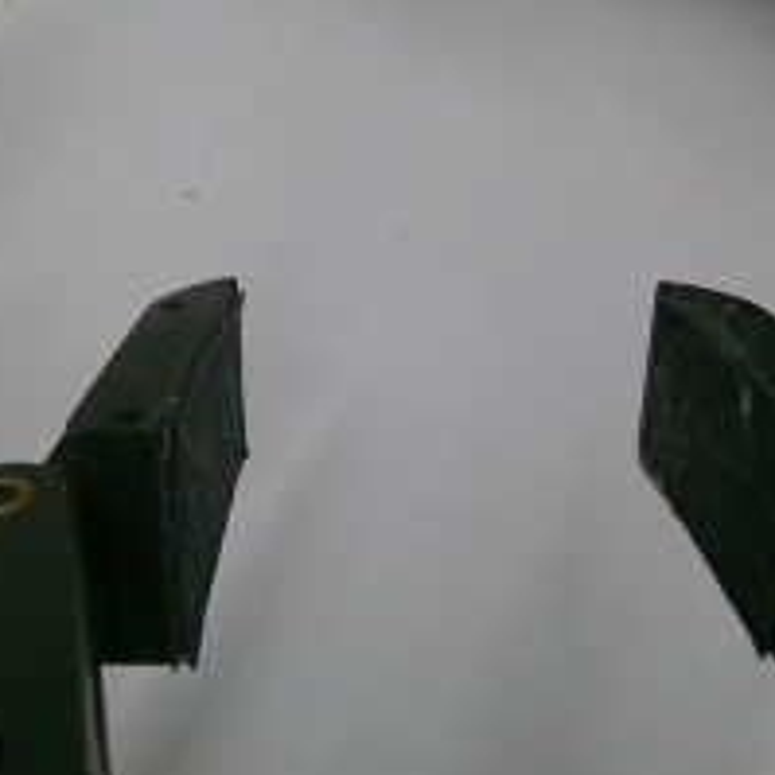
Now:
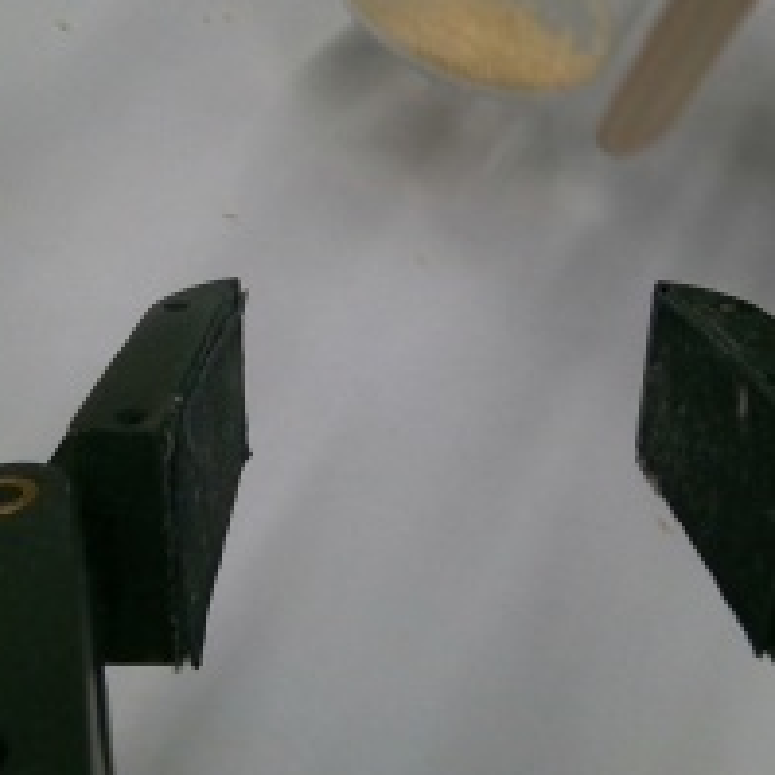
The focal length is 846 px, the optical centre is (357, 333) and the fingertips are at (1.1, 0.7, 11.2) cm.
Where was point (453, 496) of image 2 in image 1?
[448, 489]
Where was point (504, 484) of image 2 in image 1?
[501, 475]
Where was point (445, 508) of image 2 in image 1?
[440, 502]
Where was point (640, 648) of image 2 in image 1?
[655, 643]
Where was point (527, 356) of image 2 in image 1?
[521, 336]
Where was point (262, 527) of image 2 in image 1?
[258, 522]
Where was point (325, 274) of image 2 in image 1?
[299, 252]
